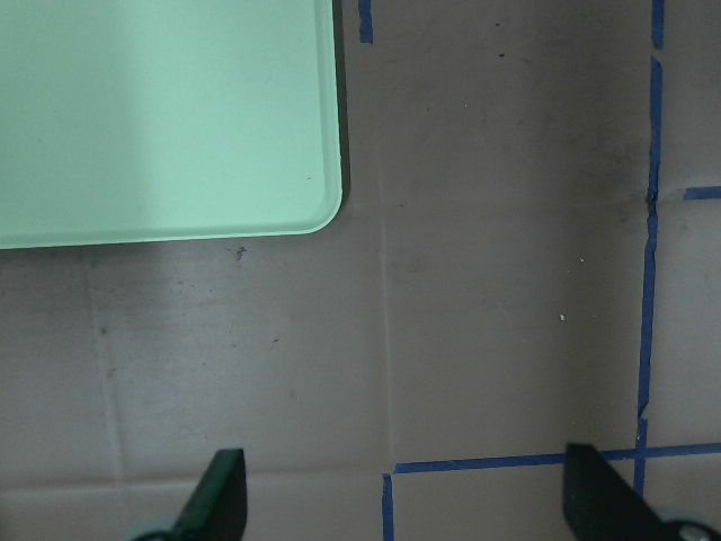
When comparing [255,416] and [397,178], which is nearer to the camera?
[397,178]

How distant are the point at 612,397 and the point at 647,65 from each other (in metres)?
0.29

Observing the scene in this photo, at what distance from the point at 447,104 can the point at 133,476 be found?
1.439 ft

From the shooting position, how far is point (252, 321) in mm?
460

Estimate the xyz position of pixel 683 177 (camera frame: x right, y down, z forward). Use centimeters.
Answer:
(27.1, -7.7, 44.6)

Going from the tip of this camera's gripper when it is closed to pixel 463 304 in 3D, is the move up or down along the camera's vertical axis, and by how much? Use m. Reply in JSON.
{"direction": "up", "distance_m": 0.026}

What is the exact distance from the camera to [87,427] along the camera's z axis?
0.47 meters

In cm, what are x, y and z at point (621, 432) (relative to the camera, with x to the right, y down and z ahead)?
(23.7, 15.5, 48.6)

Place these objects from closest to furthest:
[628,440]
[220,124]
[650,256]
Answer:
[220,124] → [650,256] → [628,440]

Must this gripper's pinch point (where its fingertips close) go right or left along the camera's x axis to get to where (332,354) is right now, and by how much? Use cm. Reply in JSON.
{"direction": "left", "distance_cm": 4.2}

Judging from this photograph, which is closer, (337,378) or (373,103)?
(373,103)

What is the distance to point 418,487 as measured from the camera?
49.1 centimetres

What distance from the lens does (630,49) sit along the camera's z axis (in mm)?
427

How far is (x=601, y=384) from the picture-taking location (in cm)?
47.7

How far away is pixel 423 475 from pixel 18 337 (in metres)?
0.39

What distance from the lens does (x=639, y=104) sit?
0.43m

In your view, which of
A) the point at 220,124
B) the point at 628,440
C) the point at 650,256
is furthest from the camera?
the point at 628,440

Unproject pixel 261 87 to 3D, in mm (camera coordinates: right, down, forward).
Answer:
(-86, -147, 425)

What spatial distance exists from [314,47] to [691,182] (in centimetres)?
33.9

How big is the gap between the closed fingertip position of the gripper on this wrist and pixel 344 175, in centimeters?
31.3

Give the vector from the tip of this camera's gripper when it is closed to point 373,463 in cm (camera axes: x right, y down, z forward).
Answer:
(-0.5, 12.4, 32.6)

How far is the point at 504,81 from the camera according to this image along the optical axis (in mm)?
429

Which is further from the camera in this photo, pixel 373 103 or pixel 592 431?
pixel 592 431

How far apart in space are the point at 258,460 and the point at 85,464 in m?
0.16

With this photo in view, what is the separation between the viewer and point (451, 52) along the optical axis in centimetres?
42.4

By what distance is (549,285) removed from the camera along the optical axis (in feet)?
1.51

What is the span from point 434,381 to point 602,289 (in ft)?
0.56
